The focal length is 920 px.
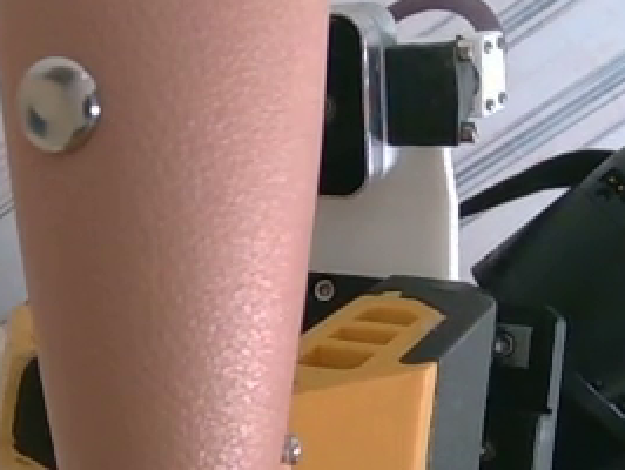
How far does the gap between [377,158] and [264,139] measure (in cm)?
14.9

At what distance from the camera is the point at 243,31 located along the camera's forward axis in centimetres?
6.5

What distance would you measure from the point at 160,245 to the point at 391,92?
15.6cm

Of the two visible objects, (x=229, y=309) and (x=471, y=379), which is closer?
(x=229, y=309)

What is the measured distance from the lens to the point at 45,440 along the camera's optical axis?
0.149 metres

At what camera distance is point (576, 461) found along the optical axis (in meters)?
0.291

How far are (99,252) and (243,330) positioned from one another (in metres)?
0.011

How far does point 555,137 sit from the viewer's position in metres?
0.730

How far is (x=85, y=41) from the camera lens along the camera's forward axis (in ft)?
0.198

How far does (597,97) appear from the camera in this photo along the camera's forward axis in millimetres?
727

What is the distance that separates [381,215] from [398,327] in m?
0.051

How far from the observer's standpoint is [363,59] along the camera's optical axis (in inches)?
8.10

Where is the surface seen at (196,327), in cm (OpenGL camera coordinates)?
(-0.8, -0.6, -6.2)

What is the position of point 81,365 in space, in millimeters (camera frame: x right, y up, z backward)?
(-16, -9, -62)

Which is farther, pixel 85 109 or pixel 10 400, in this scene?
pixel 10 400

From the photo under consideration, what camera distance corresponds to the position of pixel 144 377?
6.1 cm

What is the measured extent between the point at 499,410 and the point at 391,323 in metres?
0.046

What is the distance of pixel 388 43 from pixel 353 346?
0.081m

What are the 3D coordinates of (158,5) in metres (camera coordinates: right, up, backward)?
(-0.010, 0.015, -0.062)

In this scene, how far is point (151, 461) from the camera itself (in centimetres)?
6.2
